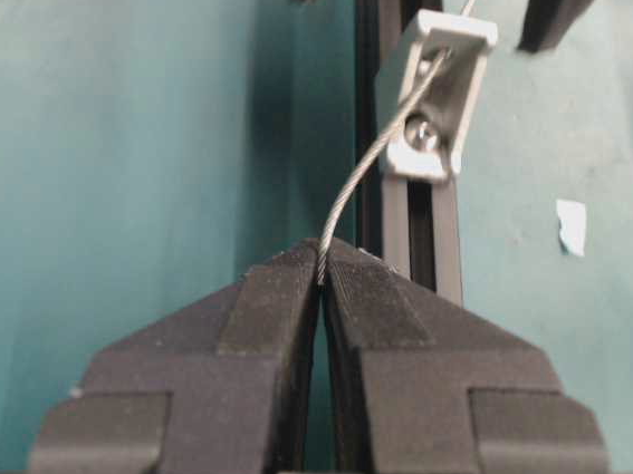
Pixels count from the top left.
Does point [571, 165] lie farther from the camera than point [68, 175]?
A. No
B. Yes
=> B. Yes
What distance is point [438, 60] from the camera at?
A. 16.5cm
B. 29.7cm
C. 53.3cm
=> A. 16.5cm
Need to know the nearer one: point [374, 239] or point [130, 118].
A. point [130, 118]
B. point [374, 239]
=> B. point [374, 239]
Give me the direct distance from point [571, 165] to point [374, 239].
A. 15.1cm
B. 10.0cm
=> B. 10.0cm
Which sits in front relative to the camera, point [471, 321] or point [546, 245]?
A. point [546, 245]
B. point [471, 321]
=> B. point [471, 321]
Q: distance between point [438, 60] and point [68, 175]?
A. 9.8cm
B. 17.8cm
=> A. 9.8cm
